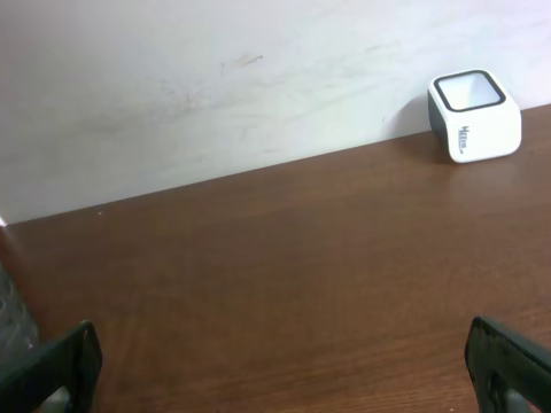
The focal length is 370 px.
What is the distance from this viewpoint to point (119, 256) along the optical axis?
49.9 cm

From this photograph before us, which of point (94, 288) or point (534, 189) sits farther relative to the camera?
point (94, 288)

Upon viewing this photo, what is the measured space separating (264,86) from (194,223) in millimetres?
235

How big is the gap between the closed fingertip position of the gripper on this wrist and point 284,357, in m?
0.219

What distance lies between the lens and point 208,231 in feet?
1.639

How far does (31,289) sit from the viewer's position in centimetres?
47.9

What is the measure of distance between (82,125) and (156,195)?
0.161 metres

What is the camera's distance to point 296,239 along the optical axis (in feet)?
1.422

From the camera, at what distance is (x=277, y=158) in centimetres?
63.7

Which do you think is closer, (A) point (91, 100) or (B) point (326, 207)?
(B) point (326, 207)

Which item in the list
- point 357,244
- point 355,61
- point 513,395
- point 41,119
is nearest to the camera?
point 513,395

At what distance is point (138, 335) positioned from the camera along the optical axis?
35.9 centimetres

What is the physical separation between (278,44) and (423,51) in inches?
8.50

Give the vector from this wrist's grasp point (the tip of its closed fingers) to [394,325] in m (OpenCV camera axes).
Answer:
(0.094, 0.062, 0.201)

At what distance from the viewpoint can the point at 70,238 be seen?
582 millimetres

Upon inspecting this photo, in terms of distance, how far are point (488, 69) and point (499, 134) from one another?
0.159 m

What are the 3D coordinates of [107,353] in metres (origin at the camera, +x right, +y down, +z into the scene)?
(-0.156, 0.137, 0.348)

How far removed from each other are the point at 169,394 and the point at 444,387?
0.204 m

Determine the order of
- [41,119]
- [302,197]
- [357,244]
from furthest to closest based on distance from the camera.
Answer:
[41,119], [302,197], [357,244]

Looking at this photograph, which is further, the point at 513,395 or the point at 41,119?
the point at 41,119

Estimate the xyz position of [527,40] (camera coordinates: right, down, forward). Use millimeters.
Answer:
(374, -247, 538)

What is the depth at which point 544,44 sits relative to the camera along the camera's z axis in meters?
0.539

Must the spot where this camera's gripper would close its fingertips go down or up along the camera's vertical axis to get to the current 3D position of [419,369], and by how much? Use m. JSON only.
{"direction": "down", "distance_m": 0.081}

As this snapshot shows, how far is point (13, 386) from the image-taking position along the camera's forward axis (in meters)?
0.067

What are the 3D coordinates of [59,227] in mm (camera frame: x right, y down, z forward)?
(-361, 36, 629)

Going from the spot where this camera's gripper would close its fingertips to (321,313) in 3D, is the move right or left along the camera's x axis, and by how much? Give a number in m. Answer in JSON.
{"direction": "right", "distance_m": 0.039}

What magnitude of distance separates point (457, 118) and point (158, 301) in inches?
16.47
